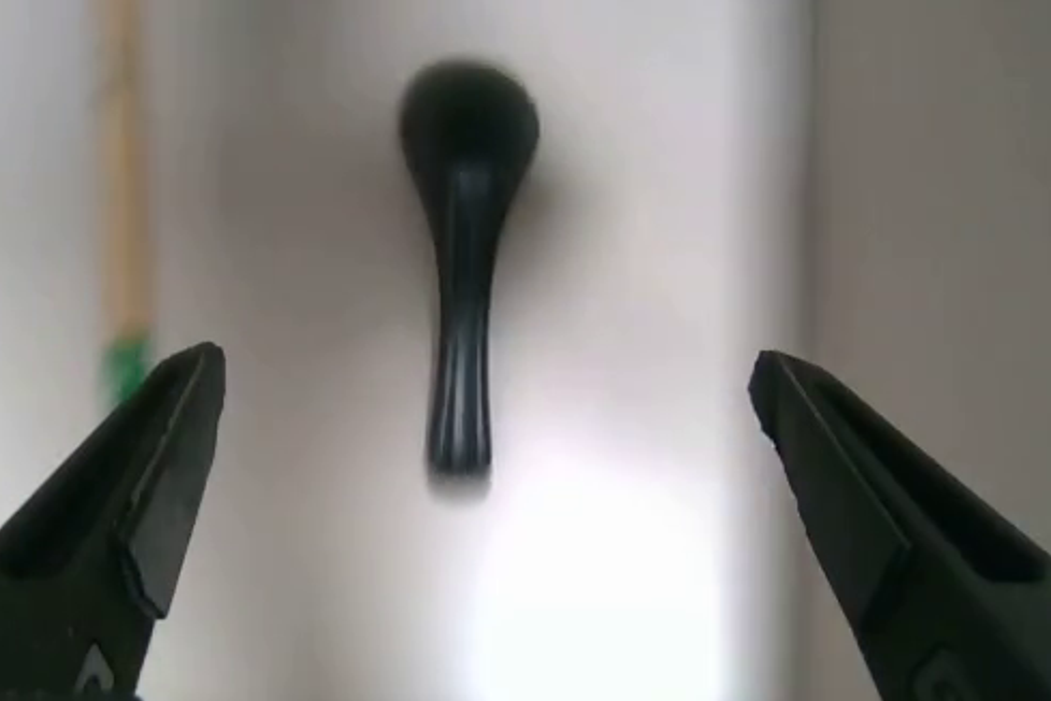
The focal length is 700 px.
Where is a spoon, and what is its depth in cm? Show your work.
Pixel: (463, 256)
Edges: (469, 63), (469, 487)
Apparent size = 487 - 63 = 424 px
True size ≈ 14.0 cm
Distance from the camera = focal length * true size / apparent size = 700 * 14.0 / 424 = 23.1 cm
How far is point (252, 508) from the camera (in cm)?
24.2
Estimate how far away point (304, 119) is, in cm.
23.1
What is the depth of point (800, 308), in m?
0.245
